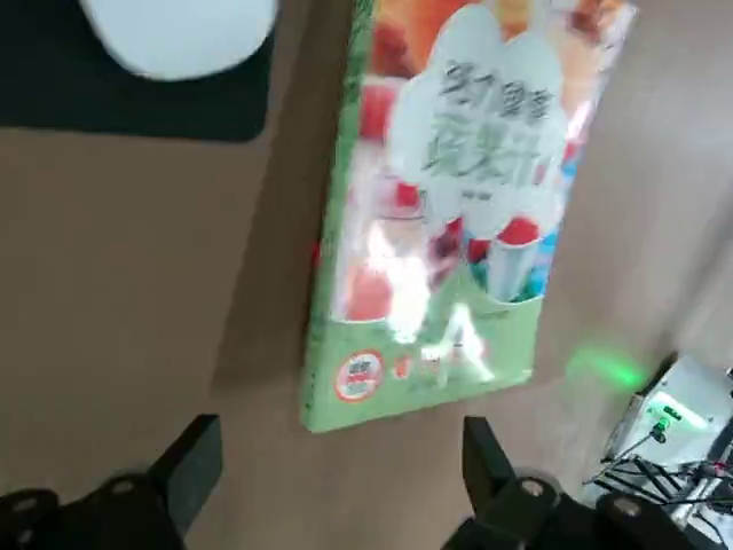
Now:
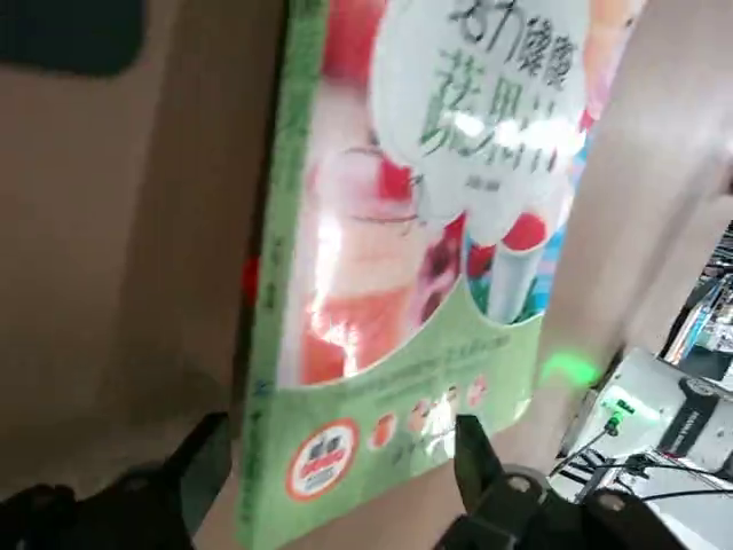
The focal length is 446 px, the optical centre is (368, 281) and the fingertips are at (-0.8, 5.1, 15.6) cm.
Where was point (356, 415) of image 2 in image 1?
[382, 349]
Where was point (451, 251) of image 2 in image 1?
[453, 242]
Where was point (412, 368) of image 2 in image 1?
[424, 323]
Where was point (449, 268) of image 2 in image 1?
[452, 254]
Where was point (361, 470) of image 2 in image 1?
[387, 391]
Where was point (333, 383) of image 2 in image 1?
[365, 322]
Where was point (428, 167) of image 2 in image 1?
[430, 185]
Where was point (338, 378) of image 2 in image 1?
[368, 320]
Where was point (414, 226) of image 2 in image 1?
[421, 223]
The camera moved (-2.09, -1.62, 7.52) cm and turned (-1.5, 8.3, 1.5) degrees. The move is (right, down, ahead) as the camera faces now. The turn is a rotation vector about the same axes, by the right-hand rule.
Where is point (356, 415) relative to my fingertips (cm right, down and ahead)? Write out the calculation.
Same point in image 1: (382, 349)
Lens distortion: small
With the camera's turn undone = (382, 349) rotated by (1.5, -8.3, -1.5) degrees = (319, 338)
Shift in y = 338 - 415 = -77 px
Pixels from centre = 338 - 281 = 57 px
Depth = (focal length * move down - pixels from centre * move ahead) / shift = (446 * (-1.62) - 57 * 7.52) / (-77) = (-722.52 - 428.64) / (-77) = -1151.16 / (-77) = 15.0 cm
Right of the camera = (x - centre x) * depth / focal length = (356 - 368) * 15.0 / 446 = -0.4 cm
Down from the camera = (y - centre y) * depth / focal length = (415 - 281) * 15.0 / 446 = 4.5 cm
From the fingertips = (right, down, depth) - fingertips = (-0.4, 4.5, 15.0) - (-0.8, 5.1, 15.6) = (0.4, -0.6, -0.6) cm
Would the fingertips close on that exact spot? yes
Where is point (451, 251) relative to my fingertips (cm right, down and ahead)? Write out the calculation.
Same point in image 1: (453, 242)
Lens distortion: small
With the camera's turn undone = (453, 242) rotated by (1.5, -8.3, -1.5) degrees = (386, 230)
Shift in x = 386 - 451 = -65 px
Pixels from centre = 386 - 368 = 18 px
Depth = (focal length * move right - pixels from centre * move ahead) / shift = (446 * (-2.09) - 18 * 7.52) / (-65) = (-932.14 - 135.36) / (-65) = -1067.5 / (-65) = 16.4 cm
Right of the camera = (x - centre x) * depth / focal length = (451 - 368) * 16.4 / 446 = 3.1 cm
Down from the camera = (y - centre y) * depth / focal length = (251 - 281) * 16.4 / 446 = -1.1 cm
From the fingertips = (right, down, depth) - fingertips = (3.1, -1.1, 16.4) - (-0.8, 5.1, 15.6) = (3.9, -6.2, 0.8) cm
Would the fingertips close on that exact spot? no
